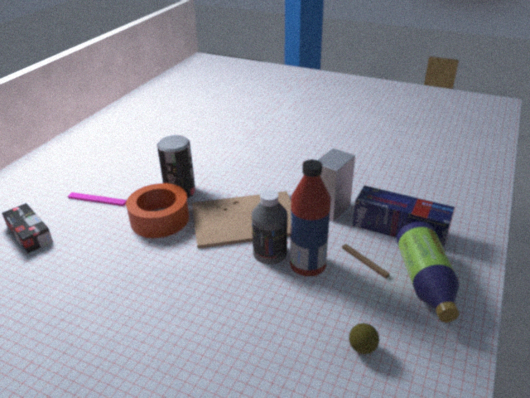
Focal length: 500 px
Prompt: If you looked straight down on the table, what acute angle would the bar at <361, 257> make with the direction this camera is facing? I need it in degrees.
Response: approx. 38°

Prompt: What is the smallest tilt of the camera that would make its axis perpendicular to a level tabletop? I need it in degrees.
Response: approx. 55°

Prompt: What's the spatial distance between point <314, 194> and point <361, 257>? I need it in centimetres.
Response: approx. 18.2 centimetres

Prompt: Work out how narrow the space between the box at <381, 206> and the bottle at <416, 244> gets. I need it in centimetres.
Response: approx. 0.8 centimetres

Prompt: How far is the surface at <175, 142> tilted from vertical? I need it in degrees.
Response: approx. 90°

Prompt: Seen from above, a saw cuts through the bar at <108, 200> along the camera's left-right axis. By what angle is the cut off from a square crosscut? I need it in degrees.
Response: approx. 75°

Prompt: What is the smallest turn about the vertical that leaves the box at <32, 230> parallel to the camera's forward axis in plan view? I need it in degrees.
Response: approx. 41°

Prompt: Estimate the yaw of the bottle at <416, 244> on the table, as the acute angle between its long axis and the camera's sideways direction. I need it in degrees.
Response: approx. 89°

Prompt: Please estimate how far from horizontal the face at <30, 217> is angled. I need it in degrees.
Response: approx. 0°

